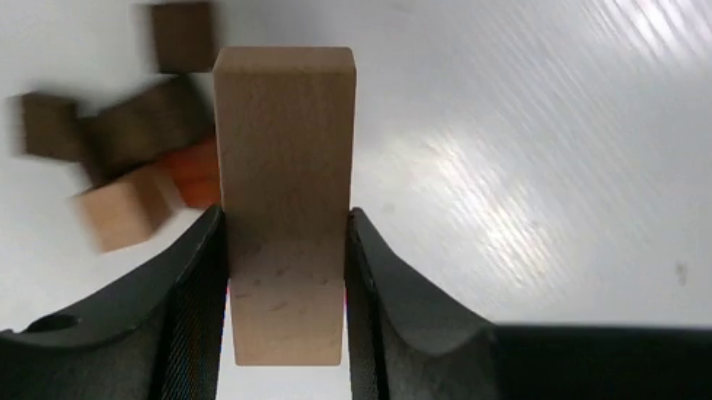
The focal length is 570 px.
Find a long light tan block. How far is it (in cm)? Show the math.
Location: (286, 98)
Edges: (223, 206), (348, 206)
Span in pixels = 348 - 223 = 125 px
Physical span ≈ 3.0 cm
Depth = focal length × physical span / span in pixels = 570 × 3.0 / 125 = 13.7 cm
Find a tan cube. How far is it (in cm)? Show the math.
Location: (124, 210)
Edges: (89, 227), (161, 196)
Span in pixels = √((161 - 89)² + (227 - 196)²) = 78 px
Physical span ≈ 3.4 cm
Depth = focal length × physical span / span in pixels = 570 × 3.4 / 78 = 24.8 cm
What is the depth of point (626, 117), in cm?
23.5
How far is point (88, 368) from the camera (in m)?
0.055
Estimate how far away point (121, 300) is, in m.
0.086
